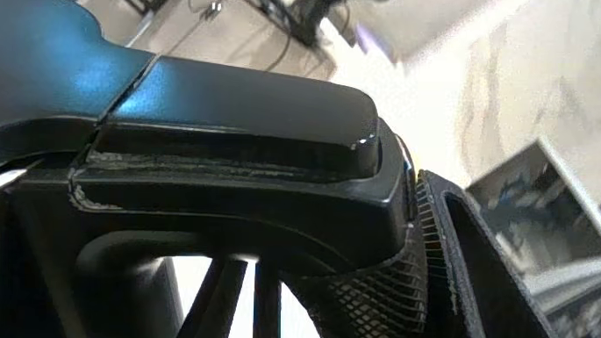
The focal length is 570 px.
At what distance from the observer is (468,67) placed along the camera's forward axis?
56.42 inches

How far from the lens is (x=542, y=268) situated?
0.554 m

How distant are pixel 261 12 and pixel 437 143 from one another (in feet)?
1.854

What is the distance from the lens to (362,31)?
5.826ft

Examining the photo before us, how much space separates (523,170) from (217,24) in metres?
0.865

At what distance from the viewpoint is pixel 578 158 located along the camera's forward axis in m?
1.372

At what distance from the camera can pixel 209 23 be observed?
1.387 meters

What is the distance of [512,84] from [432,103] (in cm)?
19.6

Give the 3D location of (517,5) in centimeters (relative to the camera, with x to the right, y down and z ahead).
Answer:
(51.1, -38.0, 137.5)

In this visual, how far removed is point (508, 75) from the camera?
4.647ft

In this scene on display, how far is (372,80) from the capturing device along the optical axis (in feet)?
4.932

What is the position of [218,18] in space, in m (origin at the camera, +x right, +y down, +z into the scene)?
(-0.189, -0.346, 1.377)

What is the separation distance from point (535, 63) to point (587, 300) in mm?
1047

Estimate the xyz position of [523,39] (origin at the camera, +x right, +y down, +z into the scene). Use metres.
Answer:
(0.531, -0.305, 1.384)

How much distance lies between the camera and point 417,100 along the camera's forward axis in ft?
4.906

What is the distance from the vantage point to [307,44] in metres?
1.317
